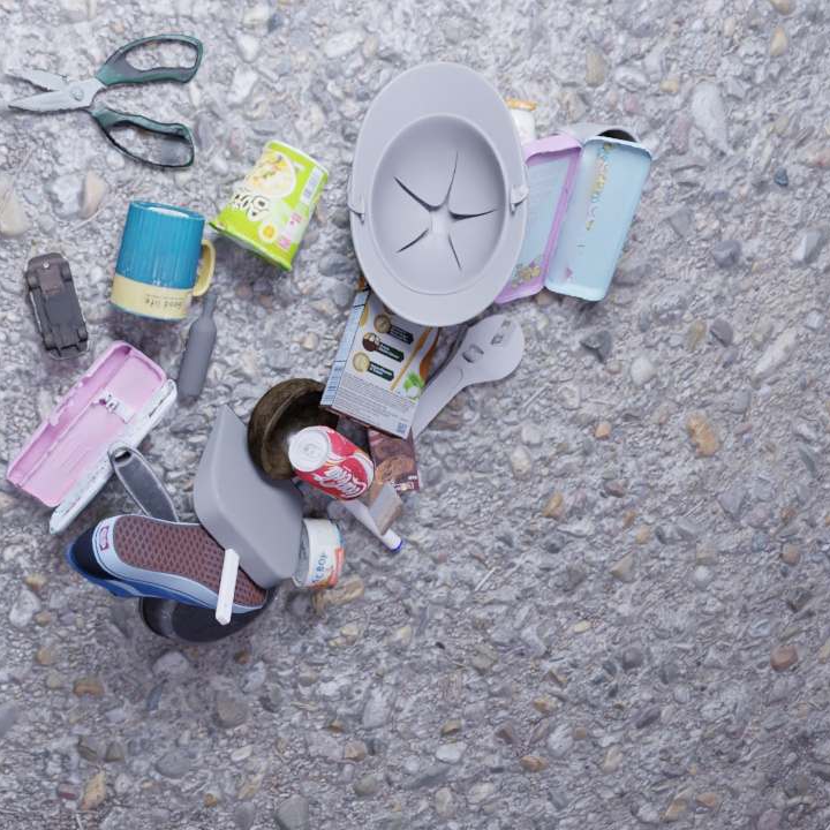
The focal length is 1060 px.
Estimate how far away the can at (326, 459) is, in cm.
118.5
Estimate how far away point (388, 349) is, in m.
1.165
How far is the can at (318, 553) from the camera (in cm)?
126.1
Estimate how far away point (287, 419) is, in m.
1.167
